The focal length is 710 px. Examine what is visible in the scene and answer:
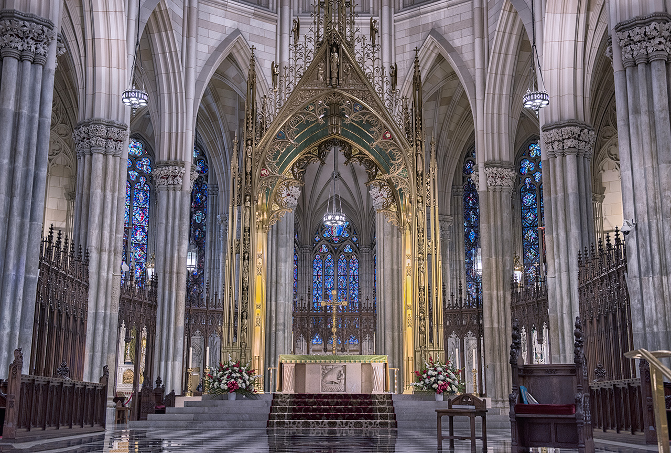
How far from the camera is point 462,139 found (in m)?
30.5

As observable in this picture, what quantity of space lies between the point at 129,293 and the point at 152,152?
44.3 feet

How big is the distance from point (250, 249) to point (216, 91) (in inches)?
547

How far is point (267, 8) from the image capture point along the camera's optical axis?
2572 centimetres

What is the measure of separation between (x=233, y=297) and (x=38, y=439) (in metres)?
6.42

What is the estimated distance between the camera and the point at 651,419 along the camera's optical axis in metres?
10.3

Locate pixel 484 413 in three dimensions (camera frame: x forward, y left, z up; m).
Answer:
(9.64, -2.01, -2.53)

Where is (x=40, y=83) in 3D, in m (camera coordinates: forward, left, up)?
(12.77, 5.29, 2.55)

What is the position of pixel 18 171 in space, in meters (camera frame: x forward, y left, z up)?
(12.20, 5.42, 0.93)

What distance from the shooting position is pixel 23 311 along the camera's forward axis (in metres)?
12.0

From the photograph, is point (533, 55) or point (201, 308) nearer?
point (533, 55)

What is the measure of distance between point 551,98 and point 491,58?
456 centimetres

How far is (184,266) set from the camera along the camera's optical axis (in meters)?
21.8

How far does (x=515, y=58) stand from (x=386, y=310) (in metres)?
9.22

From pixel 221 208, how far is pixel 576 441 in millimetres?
23657

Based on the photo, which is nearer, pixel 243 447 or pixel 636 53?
pixel 243 447

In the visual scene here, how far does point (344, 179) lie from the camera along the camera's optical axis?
125 feet

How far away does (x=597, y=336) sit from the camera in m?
15.7

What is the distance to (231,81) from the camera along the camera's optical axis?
27141 mm

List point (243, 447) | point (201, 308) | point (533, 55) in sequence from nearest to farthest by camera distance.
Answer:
point (243, 447)
point (533, 55)
point (201, 308)

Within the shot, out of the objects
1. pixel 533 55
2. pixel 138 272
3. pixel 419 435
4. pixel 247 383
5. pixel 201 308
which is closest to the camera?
pixel 419 435

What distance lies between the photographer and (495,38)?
22.2 metres
